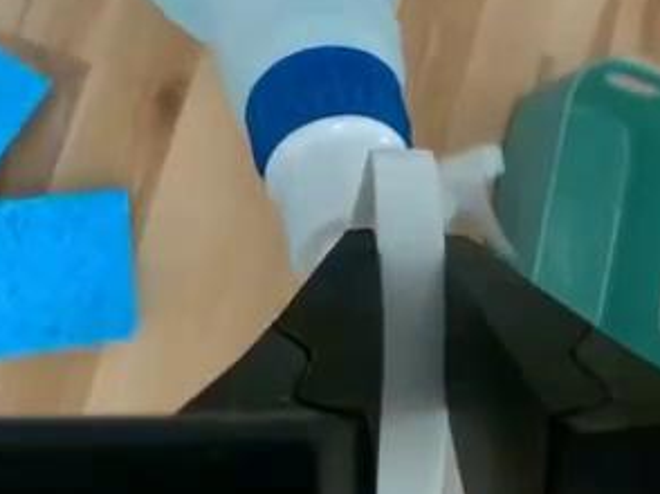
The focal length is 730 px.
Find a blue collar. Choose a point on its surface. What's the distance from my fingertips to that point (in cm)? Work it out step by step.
Where the fingertips would meet: pixel (415, 271), depth: about 11.0 cm
Blue collar: pixel (319, 104), depth: about 13.6 cm
Ahead = object depth - fingertip depth = 13.6 - 11.0 = 2.6 cm
Right of the fingertips: about -1.5 cm
Down from the fingertips: about -2.6 cm
Straight-line distance = sqrt(ahead^2 + right^2 + down^2) = sqrt(2.6^2 + (-1.5)^2 + (-2.6)^2) = 4.0 cm
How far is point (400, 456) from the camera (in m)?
0.091
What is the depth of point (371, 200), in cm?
10.1
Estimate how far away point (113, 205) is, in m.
0.304
